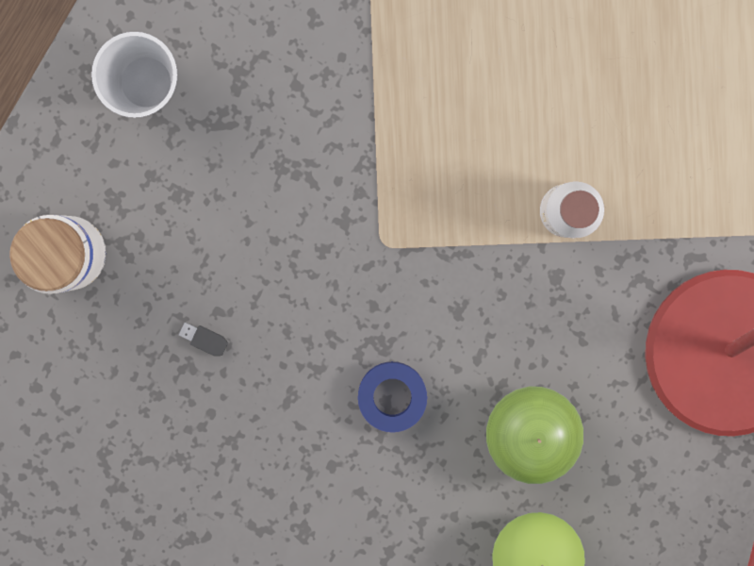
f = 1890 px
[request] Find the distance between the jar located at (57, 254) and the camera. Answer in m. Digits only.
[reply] 1.48
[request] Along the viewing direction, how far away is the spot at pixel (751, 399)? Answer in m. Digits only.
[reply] 1.58
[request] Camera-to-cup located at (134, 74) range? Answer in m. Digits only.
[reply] 1.58
